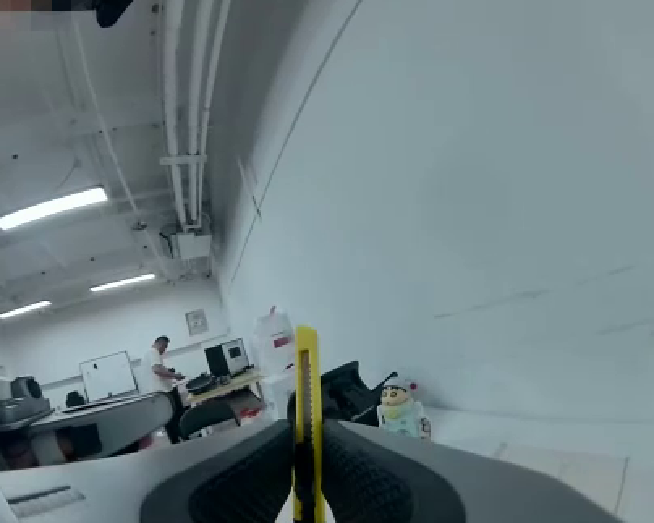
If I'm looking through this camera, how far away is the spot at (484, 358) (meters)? 0.57
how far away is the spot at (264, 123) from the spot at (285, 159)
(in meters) 0.42
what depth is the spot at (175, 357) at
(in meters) 4.36
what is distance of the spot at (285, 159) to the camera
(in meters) 1.38
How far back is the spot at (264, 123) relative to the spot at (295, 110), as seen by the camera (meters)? 0.35
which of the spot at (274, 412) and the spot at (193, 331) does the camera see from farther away spot at (193, 331)
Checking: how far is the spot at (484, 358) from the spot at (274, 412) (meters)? 1.48
